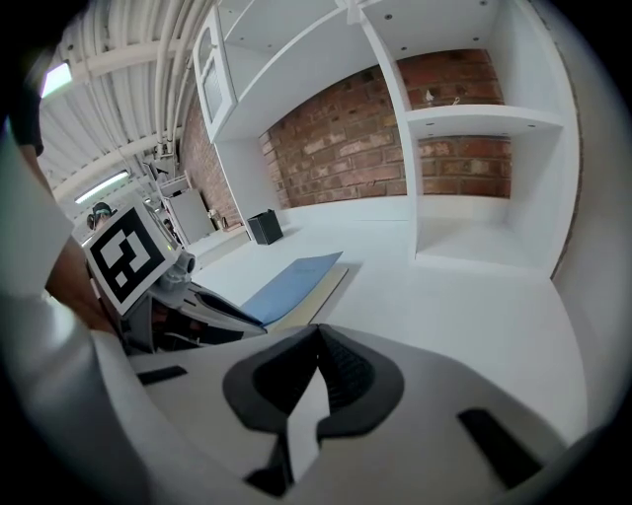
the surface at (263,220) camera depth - 55.6 cm
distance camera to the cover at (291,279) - 30.7 cm
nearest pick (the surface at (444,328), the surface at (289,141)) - the surface at (444,328)
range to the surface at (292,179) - 76.9 cm
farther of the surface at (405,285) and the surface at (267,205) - the surface at (267,205)
